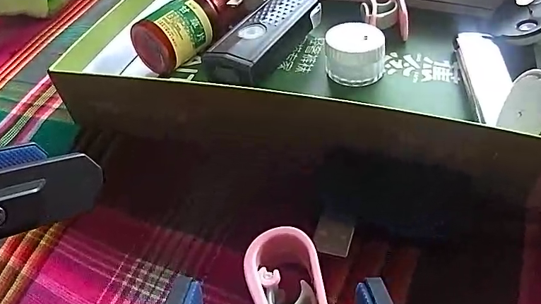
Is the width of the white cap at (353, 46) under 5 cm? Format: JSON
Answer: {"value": true}
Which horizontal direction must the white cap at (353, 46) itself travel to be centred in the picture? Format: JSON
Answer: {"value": "left"}
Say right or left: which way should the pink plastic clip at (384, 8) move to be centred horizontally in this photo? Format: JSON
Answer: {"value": "left"}
